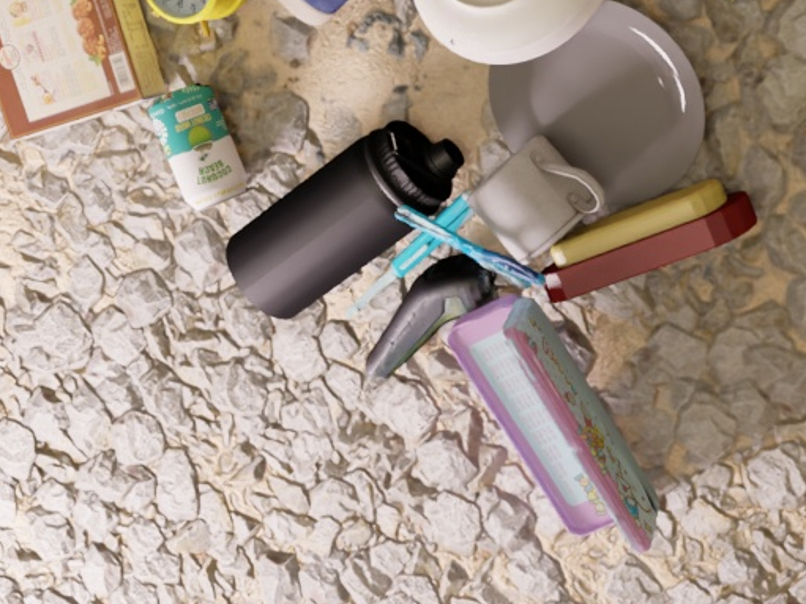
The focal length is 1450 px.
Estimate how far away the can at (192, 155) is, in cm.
122.3
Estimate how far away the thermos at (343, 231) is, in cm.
117.5
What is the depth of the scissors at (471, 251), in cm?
110.0
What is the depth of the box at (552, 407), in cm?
113.1
